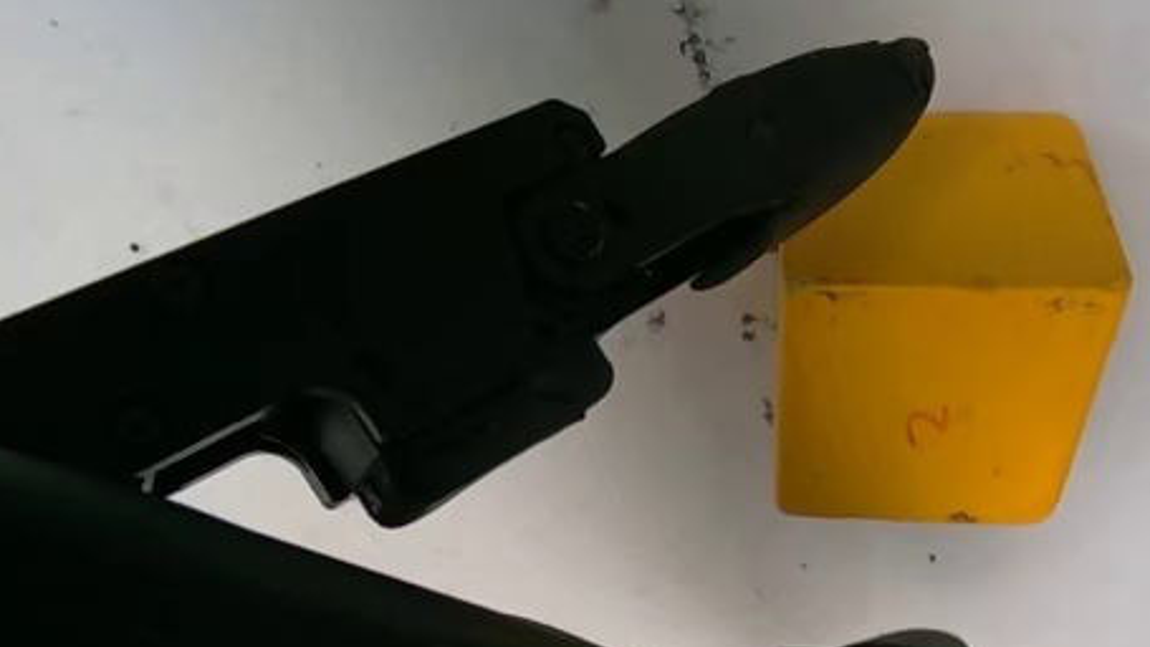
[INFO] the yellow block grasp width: 47 millimetres.
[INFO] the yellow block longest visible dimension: 66 millimetres.
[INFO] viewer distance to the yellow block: 136 millimetres.
